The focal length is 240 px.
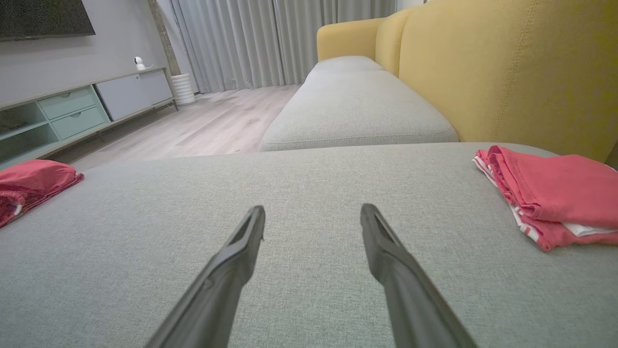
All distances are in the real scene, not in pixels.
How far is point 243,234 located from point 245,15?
4056 mm

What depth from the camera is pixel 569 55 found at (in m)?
0.41

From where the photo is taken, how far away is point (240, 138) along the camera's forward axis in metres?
1.77

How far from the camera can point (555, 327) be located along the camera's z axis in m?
0.17

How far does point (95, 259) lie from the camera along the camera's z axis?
0.898ft

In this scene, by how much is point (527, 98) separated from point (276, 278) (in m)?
0.61

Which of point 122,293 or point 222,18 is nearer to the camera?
point 122,293

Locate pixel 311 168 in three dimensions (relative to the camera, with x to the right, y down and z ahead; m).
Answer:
(0.003, -0.040, 0.390)

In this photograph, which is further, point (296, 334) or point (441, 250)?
point (441, 250)

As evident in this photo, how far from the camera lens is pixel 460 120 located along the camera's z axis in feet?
2.09

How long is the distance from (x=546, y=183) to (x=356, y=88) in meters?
0.83

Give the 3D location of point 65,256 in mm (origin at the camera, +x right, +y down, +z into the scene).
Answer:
(-306, 80, 285)

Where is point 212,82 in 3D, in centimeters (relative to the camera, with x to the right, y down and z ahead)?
(-154.0, -175.7, 374.7)

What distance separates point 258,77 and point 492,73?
366.3 centimetres

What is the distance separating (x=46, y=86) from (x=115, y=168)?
227.3cm

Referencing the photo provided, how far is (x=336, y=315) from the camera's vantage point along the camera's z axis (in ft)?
0.64

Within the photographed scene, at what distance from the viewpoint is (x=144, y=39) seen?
8.969 ft

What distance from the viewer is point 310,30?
10.559 feet

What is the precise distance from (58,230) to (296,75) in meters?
3.70

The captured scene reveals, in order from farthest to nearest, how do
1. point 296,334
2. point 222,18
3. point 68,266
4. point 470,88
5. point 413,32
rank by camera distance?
point 222,18 → point 413,32 → point 470,88 → point 68,266 → point 296,334

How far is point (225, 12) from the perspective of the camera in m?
3.21

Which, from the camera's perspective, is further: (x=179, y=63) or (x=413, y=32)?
(x=179, y=63)

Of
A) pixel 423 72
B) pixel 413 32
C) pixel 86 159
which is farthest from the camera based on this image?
pixel 86 159
